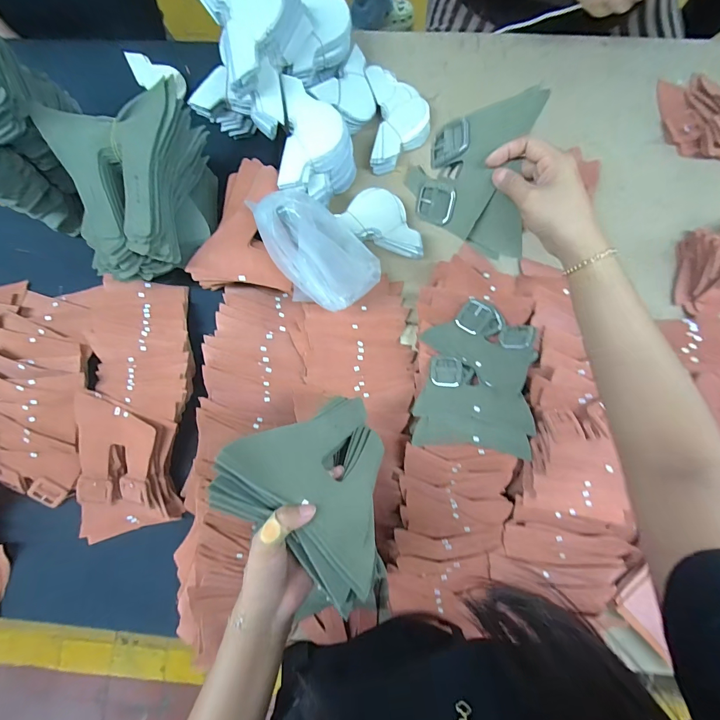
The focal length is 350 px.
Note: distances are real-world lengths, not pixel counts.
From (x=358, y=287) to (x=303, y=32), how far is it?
0.370 m

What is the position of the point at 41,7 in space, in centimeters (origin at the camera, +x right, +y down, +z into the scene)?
(-71.7, -79.2, 78.9)

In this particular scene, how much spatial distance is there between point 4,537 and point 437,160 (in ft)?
2.804

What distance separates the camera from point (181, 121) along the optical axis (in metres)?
0.445

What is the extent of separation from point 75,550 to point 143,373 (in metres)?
0.417

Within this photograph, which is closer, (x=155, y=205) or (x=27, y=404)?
(x=155, y=205)

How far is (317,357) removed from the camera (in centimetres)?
56.4

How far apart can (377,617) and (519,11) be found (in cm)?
106.6

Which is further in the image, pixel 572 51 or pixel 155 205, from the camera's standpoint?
pixel 572 51

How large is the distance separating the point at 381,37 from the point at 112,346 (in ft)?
2.249

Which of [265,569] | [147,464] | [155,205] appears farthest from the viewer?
[147,464]

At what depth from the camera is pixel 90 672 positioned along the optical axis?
4.193 ft

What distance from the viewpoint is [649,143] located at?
0.581 metres

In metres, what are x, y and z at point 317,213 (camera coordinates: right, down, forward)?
(-0.060, -0.208, 0.500)

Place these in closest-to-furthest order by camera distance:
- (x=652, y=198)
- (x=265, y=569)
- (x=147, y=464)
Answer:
(x=265, y=569)
(x=147, y=464)
(x=652, y=198)

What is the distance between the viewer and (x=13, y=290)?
1.922 feet

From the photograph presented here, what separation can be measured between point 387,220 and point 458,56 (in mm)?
346

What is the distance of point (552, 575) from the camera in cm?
49.8

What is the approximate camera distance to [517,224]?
0.374 metres

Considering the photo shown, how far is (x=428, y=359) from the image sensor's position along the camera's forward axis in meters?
0.524

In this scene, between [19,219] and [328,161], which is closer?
[328,161]

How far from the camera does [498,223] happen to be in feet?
1.261

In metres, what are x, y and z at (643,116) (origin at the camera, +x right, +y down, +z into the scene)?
(0.483, -0.415, 0.596)
